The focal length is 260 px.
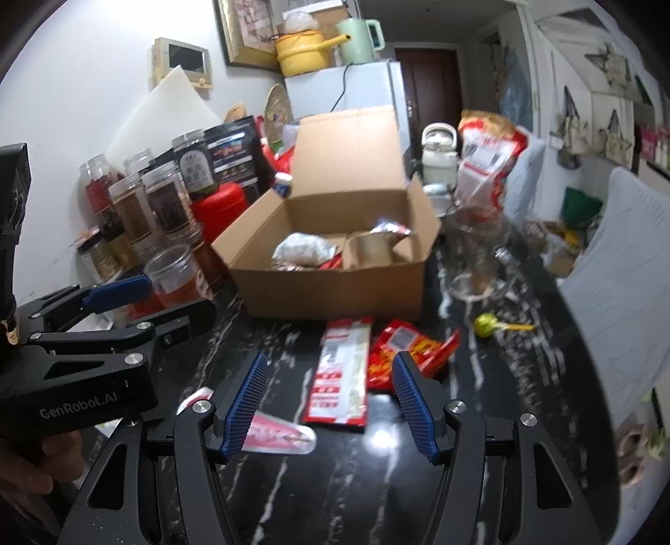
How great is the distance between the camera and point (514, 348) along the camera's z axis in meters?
0.240

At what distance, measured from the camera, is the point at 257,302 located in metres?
0.334

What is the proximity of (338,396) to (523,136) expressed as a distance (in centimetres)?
44.4

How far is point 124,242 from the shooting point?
0.343 metres

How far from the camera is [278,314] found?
1.122ft

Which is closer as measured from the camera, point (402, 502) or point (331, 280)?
point (402, 502)

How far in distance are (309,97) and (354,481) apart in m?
1.246

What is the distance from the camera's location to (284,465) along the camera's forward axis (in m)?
0.192

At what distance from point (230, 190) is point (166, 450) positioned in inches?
16.34

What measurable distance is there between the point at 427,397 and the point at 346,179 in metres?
0.447

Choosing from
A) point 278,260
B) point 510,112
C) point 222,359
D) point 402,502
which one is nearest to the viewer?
point 402,502

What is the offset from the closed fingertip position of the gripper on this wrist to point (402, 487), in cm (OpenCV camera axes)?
(5.9, 13.1, 3.2)

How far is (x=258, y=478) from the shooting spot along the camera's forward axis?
0.183 meters

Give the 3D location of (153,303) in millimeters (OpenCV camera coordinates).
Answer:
(-275, 26, 336)

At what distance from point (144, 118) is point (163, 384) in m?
0.536

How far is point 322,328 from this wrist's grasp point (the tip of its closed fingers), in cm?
19.6

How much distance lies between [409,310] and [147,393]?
0.280 metres

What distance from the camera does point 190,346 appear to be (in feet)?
1.084

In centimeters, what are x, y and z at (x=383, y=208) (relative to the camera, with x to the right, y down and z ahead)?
(10.1, -14.4, 45.9)

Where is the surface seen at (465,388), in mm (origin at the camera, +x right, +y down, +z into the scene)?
(138, 104, 221)

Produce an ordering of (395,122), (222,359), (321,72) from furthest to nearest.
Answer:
(321,72)
(395,122)
(222,359)

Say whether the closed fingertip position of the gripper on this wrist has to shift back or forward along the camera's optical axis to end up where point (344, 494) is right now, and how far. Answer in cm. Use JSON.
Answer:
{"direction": "forward", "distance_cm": 3.6}

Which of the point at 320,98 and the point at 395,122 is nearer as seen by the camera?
the point at 395,122

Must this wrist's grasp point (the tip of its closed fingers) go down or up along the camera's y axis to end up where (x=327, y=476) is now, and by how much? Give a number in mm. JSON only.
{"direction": "down", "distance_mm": 128}

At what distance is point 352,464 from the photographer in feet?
0.613

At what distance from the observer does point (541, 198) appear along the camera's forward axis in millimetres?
1422
